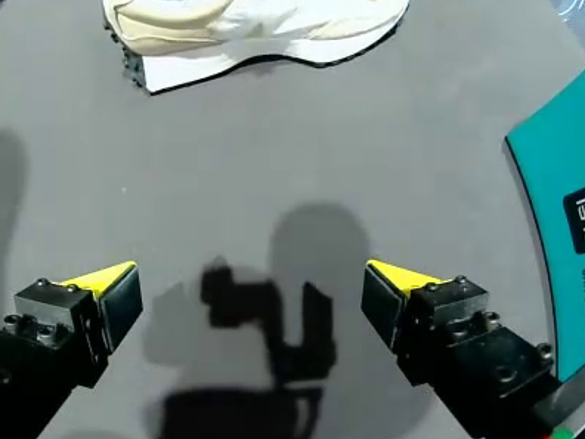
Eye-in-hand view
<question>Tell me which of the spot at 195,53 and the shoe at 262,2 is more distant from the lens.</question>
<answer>The spot at 195,53.</answer>
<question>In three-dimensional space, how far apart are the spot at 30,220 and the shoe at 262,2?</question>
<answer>Approx. 27.2cm.</answer>
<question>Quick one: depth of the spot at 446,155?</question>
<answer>Approx. 25.1cm.</answer>
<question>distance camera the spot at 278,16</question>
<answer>Approx. 19.8cm.</answer>
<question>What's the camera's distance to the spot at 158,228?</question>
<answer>Approx. 22.2cm.</answer>
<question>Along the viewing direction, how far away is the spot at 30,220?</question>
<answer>Approx. 21.0cm.</answer>
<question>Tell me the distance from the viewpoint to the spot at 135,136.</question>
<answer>Approx. 23.2cm.</answer>
